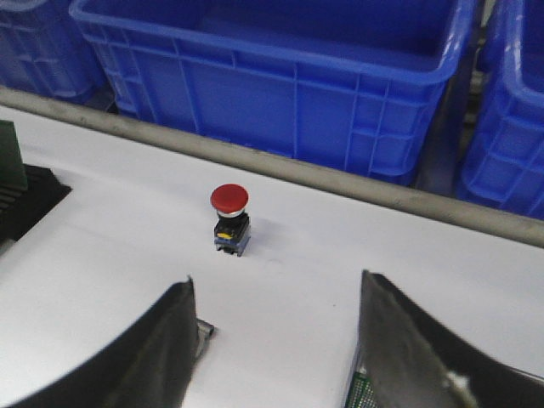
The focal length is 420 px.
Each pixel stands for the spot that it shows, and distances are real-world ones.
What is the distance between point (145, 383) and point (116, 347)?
0.033 feet

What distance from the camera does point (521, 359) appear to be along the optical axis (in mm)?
374

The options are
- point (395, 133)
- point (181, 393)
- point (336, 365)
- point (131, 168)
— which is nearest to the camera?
point (181, 393)

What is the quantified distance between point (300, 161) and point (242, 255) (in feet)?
0.457

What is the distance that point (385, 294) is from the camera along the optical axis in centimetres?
9.9

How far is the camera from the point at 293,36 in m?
0.678

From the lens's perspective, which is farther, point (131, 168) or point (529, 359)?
point (131, 168)

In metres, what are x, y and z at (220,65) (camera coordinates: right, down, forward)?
(-0.052, -0.136, 0.445)

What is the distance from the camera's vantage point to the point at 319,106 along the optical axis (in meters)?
0.442

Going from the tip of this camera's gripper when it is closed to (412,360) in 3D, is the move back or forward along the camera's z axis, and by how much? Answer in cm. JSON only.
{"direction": "back", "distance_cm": 3.8}

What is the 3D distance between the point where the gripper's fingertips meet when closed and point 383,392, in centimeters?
3.3

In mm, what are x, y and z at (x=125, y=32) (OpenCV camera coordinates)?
(-158, -177, 461)

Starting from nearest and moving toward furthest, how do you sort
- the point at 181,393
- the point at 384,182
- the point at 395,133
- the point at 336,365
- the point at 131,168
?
the point at 181,393
the point at 336,365
the point at 395,133
the point at 384,182
the point at 131,168

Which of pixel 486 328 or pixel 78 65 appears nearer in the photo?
pixel 486 328

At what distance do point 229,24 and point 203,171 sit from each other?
302 millimetres

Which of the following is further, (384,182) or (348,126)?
(384,182)

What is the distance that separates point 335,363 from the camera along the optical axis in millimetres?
373

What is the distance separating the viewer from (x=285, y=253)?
45.7 centimetres

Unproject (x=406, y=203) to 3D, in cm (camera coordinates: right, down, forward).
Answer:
(16.0, 1.1, 49.0)

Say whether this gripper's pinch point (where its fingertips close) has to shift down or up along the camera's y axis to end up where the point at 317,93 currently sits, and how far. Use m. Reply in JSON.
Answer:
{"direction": "up", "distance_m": 0.135}

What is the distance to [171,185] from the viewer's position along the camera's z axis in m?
0.533

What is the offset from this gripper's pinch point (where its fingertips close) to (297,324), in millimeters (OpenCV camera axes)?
(24, 92, 283)

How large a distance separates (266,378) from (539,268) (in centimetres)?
30.6

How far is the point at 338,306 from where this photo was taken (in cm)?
41.2

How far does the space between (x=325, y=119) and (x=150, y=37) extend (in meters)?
0.209

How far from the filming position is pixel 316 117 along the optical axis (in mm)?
457

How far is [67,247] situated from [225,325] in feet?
0.672
